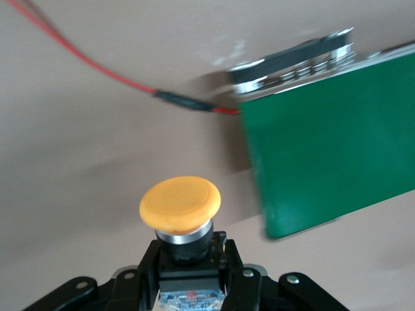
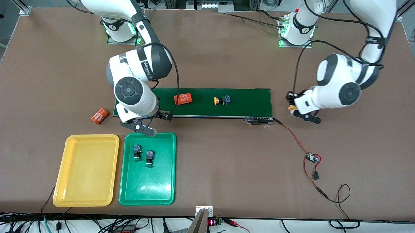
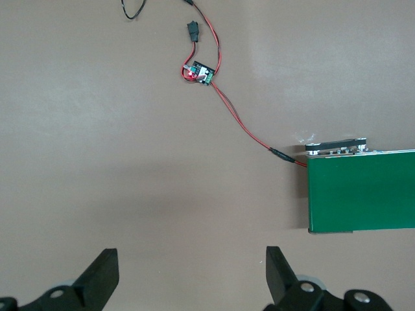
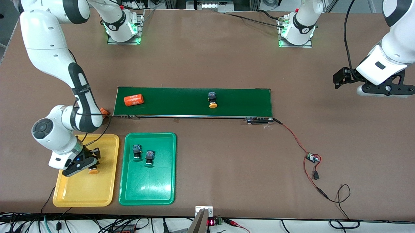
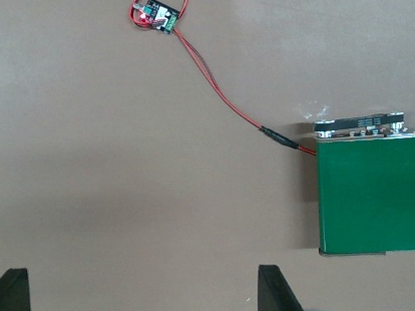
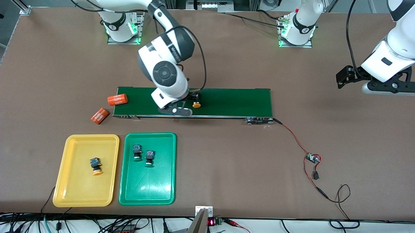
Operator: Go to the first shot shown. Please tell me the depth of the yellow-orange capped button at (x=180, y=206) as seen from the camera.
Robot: Maybe 11.7 cm.
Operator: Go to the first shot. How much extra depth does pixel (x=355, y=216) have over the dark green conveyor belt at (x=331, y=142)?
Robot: Something like 15.1 cm.
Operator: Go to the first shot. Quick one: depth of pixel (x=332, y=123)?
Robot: Maybe 21.6 cm.
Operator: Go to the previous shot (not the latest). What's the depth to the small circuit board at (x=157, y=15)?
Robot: I'd say 52.9 cm.
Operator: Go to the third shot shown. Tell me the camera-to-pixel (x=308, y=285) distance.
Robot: 10.4 cm from the camera.
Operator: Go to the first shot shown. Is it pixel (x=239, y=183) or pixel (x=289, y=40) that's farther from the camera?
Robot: Pixel (x=239, y=183) is deeper.
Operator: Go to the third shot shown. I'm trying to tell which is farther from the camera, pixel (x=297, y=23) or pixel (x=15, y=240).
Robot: That's pixel (x=15, y=240).
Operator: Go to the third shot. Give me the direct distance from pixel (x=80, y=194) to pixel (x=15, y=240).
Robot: Close to 23.2 cm.
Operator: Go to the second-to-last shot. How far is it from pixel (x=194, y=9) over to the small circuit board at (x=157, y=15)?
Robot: Around 5.5 cm.
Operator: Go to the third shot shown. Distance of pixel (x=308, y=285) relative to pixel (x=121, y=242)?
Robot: They're about 59.3 cm apart.
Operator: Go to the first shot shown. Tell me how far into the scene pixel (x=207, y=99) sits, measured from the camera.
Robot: That's 25.7 cm.
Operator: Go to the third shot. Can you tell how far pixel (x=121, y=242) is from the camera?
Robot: Looks like 61.6 cm.
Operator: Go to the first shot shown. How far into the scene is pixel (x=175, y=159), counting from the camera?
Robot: The camera is 27.5 cm from pixel (x=175, y=159).
